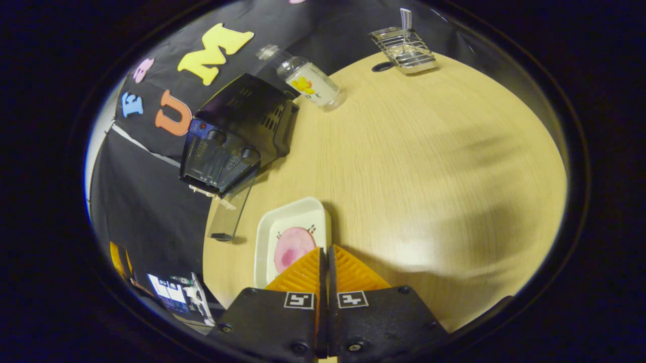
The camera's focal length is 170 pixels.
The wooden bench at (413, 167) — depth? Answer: 13.8 centimetres.
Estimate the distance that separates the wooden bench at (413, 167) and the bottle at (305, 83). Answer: 21.8 centimetres.
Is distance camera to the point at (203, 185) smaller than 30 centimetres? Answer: No.
